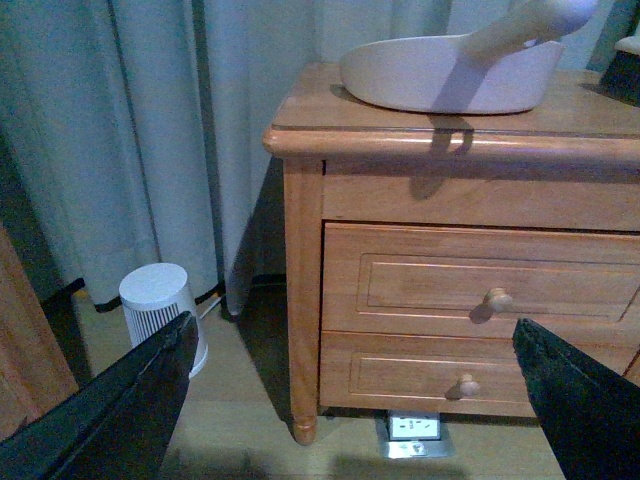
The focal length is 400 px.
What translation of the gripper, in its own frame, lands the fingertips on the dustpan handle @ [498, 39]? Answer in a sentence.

The fingertips need to go 12.8 centimetres right, 5.5 centimetres up and 26.2 centimetres forward.

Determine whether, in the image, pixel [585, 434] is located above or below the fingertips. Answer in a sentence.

Pixel [585, 434] appears below the fingertips in the image.

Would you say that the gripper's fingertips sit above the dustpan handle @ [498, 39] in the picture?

No.

